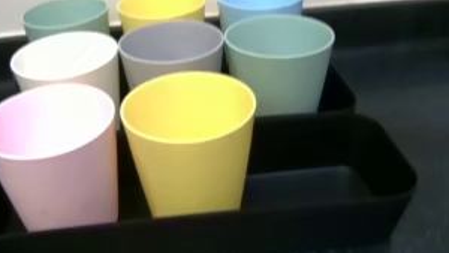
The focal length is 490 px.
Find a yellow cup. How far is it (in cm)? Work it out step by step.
Position in the image: (187, 111)
Opposite edges: (184, 71), (199, 211)
Apparent span = √((199 - 184)² + (211 - 71)²) = 141 px
Actual span ≈ 8.4 cm
Distance = focal length · actual span / apparent span = 490 · 8.4 / 141 = 29.2 cm
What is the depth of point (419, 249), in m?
0.285
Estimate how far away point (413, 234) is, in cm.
29.4
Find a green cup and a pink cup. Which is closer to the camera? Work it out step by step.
Green cup: at (277, 44), depth ≈ 37.9 cm
Pink cup: at (45, 132), depth ≈ 28.6 cm
Depths: 28.6 < 37.9
Answer: pink cup
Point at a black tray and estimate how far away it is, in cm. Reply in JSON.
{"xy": [331, 175], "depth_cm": 34.5}
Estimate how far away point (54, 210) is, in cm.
25.8
